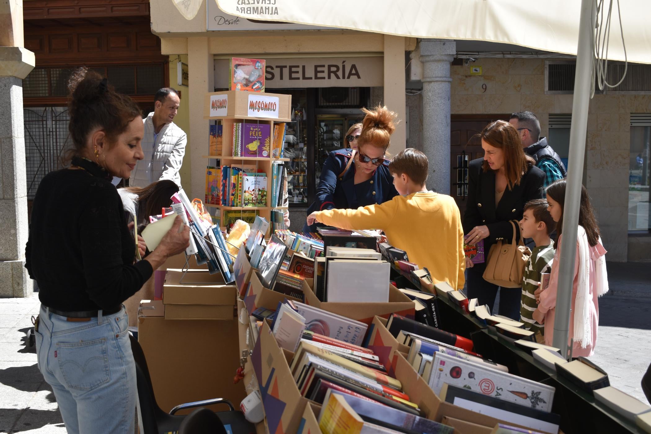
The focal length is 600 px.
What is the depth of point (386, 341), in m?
2.004
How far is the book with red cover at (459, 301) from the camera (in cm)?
230.1
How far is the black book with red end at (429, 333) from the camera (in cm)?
210.0
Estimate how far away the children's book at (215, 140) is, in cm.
695.3
